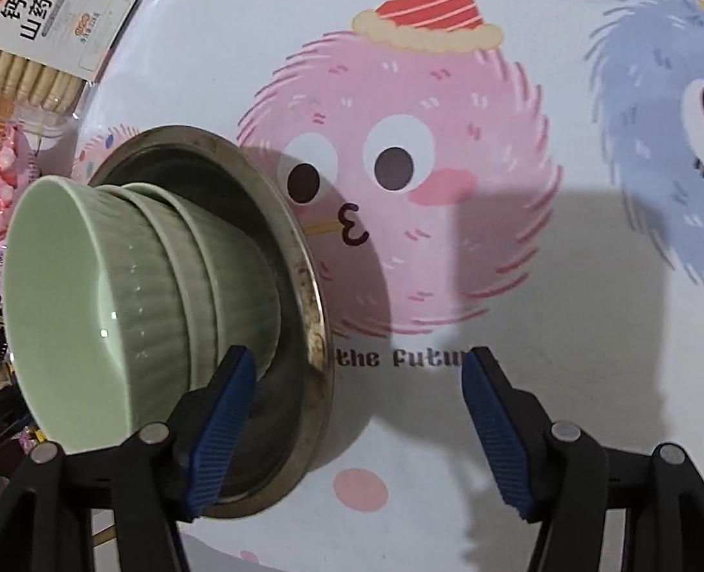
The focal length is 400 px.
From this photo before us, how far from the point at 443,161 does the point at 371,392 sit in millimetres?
107

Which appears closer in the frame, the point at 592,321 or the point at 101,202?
the point at 101,202

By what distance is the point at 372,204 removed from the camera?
0.172m

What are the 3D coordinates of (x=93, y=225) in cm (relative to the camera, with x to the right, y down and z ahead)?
(-7.6, -1.6, 9.8)

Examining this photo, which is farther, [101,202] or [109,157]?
[109,157]

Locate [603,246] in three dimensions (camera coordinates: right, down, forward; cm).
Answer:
(10.0, -1.4, 13.6)

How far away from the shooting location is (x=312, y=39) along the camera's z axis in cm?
17.9

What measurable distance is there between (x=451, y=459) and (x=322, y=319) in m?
0.097

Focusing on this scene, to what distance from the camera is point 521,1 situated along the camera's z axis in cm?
13.7

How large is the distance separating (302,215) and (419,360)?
8.6 centimetres

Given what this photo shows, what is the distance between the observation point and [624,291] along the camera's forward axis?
13.4 cm

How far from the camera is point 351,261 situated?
7.01 inches

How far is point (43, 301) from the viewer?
5.92 inches

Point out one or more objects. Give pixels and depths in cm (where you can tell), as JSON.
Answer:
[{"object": "cookie box", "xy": [36, 34]}, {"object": "metal plate", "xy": [301, 261], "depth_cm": 12.6}]

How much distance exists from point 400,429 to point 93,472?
0.135 m

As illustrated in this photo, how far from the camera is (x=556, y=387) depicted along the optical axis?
5.78 inches

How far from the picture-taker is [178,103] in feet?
0.713

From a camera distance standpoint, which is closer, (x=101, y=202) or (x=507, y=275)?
(x=101, y=202)
